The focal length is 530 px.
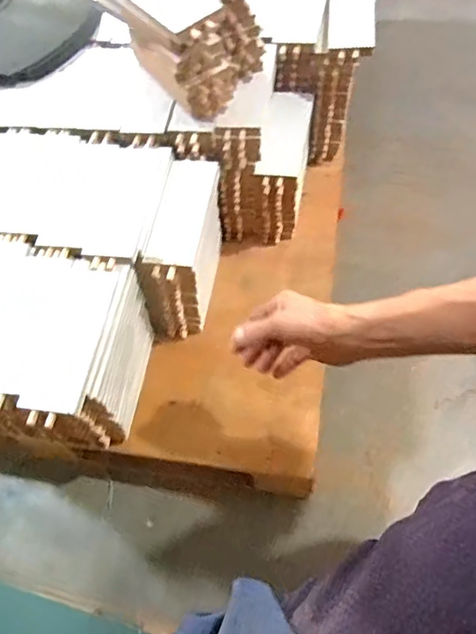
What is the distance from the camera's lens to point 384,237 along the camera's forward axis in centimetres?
106.3

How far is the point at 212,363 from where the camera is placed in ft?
2.600

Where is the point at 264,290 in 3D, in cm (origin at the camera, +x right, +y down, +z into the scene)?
(4.4, -4.4, 89.7)

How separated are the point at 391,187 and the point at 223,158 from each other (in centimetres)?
50.6

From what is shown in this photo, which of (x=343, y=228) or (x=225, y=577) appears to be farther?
(x=343, y=228)

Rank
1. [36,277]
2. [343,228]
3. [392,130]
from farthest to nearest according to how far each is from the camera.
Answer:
[392,130] → [343,228] → [36,277]

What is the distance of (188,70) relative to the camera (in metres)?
0.648

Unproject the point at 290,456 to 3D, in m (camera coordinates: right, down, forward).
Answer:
(0.073, 0.195, 0.733)

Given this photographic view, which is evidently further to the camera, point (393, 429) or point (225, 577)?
point (393, 429)

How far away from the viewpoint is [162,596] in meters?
0.734

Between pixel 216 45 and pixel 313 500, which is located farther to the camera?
pixel 313 500

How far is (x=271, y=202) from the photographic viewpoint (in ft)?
2.700

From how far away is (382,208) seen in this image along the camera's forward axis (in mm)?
1103

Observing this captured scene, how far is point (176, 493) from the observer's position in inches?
32.82

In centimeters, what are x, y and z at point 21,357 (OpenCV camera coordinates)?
(-24.3, 4.6, 57.9)

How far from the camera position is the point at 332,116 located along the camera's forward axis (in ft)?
3.042

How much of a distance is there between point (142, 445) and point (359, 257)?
0.547 m

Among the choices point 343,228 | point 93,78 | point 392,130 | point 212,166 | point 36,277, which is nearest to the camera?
point 36,277

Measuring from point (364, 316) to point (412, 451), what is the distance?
445mm

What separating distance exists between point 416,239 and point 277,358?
611 millimetres

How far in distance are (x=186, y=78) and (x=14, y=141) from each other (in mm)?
285

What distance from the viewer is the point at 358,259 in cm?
101.9

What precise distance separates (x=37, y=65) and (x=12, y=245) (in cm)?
33.9
